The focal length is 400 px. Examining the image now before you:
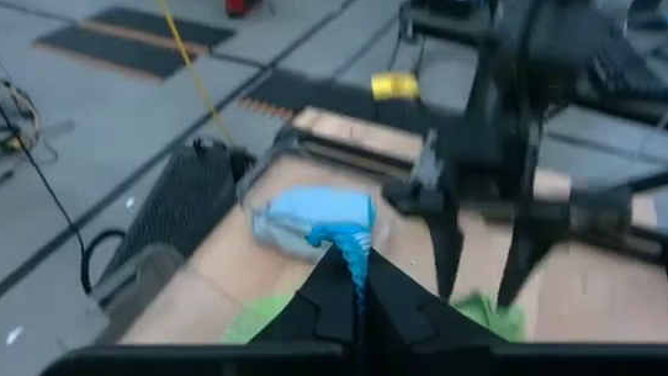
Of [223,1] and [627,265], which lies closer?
[627,265]

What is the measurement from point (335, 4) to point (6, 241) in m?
3.23

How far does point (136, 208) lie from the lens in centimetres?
194.1

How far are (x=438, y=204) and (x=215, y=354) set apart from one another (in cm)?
31.2

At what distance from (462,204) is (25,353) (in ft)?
5.79

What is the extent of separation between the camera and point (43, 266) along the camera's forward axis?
5.549 ft

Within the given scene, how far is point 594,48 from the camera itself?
267 millimetres

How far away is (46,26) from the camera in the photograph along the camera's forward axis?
135.85 inches

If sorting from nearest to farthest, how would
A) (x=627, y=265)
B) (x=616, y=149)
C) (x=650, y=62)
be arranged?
(x=627, y=265)
(x=650, y=62)
(x=616, y=149)

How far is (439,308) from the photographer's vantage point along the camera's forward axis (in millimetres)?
70

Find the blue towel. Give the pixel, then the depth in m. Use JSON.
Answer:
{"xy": [349, 252], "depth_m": 0.096}

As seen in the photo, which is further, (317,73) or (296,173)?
(317,73)

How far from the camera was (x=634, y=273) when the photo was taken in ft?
2.18

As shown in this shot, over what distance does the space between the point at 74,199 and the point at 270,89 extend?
1371mm

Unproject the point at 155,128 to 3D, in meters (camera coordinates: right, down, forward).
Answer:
(-1.098, -0.363, 2.404)

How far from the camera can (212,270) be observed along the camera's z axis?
64.1 centimetres

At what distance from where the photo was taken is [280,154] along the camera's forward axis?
85.8cm

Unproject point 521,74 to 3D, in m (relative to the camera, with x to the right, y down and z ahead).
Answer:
(0.133, -0.080, 0.290)
